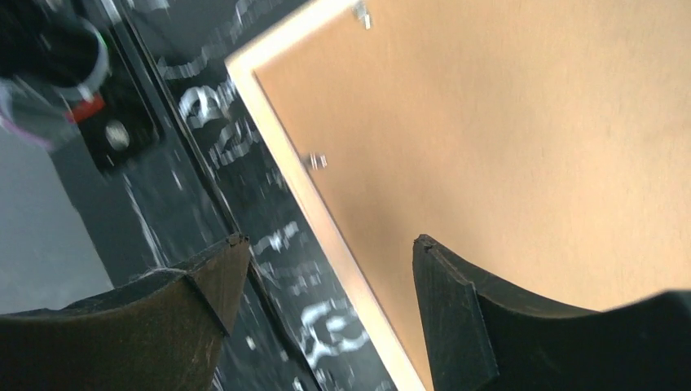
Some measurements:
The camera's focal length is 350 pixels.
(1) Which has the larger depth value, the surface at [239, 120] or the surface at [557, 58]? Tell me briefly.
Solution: The farther one is the surface at [239, 120].
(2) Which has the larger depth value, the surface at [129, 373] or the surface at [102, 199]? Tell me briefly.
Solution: The farther one is the surface at [102, 199].
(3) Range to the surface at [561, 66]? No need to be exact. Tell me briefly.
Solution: I'd say 9 inches.
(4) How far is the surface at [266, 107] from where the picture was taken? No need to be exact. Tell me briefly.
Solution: It's about 11 inches away.
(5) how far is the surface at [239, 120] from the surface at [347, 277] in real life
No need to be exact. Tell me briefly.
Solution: Best guess: 6 inches.
